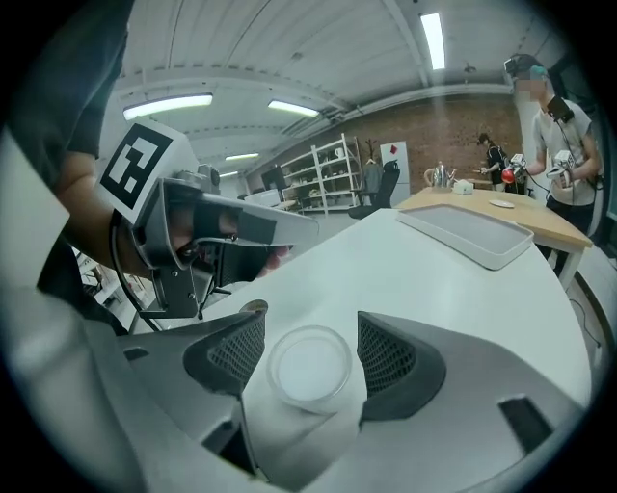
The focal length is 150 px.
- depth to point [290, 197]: 511 centimetres
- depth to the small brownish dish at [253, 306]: 26 centimetres
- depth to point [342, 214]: 385 centimetres
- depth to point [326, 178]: 379 centimetres
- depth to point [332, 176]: 375 centimetres
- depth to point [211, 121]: 219 centimetres
